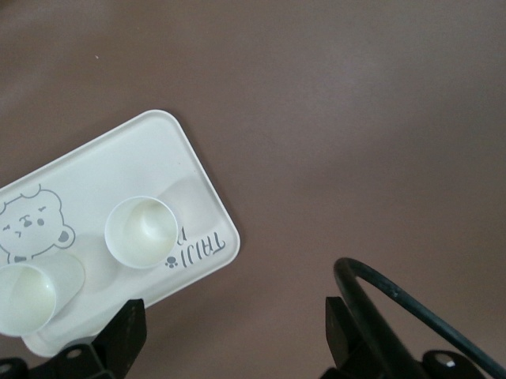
Question: Determine if the end effector, advanced 0.4 metres along its pointing direction, would still be short of the tray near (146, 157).
Answer: no

Question: Work out how far the cup near (37, 286) is from the camera's viewpoint.
Answer: 0.341 metres

Question: The tray: lateral and vertical shift needed to align the TCP?
Answer: left by 0.127 metres / up by 0.075 metres

Question: sideways offset the cup near (37, 286) vs gripper
Answer: left by 0.232 metres

